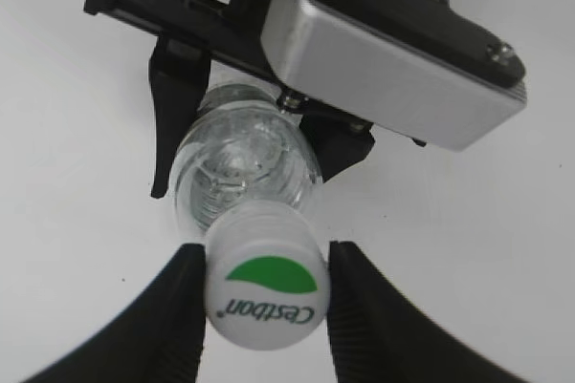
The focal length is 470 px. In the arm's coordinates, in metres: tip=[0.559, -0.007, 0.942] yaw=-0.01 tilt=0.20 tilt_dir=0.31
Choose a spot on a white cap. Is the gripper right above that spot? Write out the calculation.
White cap: at (267, 286)
Where the gripper would land: (268, 279)
Gap right in the picture: about -0.003 m
Gap up in the picture: about 0.006 m
Picture right, in the arm's axes = (cos(yaw), sin(yaw)) = (cos(-0.01), sin(-0.01)) = (1.000, -0.010)
Picture up, in the arm's axes = (-sin(yaw), cos(yaw)) = (0.010, 1.000)
Move = gap right * picture right + gap up * picture up = -0.003 * (1.000, -0.010) + 0.006 * (0.010, 1.000) = (-0.003, 0.006) m
Target = tip + move = (0.559, -0.007) + (-0.003, 0.006) = (0.556, -0.001) m
Length of the move = sqrt((-0.003)^2 + 0.006^2) = 0.007 m
Lined up (within 0.02 m)? 0.007 < 0.02, so yes
